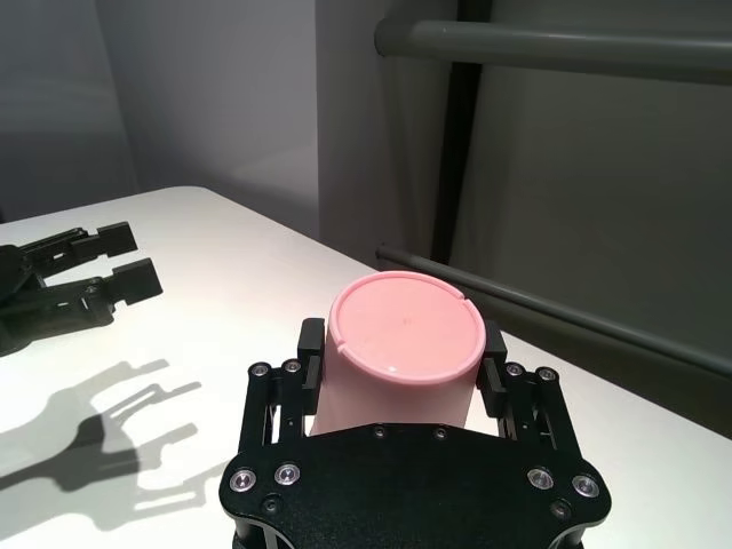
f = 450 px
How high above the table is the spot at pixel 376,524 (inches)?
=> It's 6.2 inches up.
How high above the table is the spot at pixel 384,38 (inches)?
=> Its height is 8.7 inches.
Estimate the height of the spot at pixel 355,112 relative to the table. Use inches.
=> Its height is 5.0 inches.
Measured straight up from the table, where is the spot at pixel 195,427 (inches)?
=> It's 0.0 inches up.
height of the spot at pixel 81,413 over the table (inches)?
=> It's 0.0 inches up.
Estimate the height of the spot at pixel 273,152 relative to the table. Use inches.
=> It's 2.8 inches up.
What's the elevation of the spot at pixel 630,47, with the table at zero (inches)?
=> It's 9.1 inches up.
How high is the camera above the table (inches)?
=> The camera is at 9.7 inches.
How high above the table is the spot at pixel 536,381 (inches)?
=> Its height is 5.6 inches.
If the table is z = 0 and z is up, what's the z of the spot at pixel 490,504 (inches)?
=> It's 6.2 inches up.
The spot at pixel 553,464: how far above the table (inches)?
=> It's 6.1 inches up.
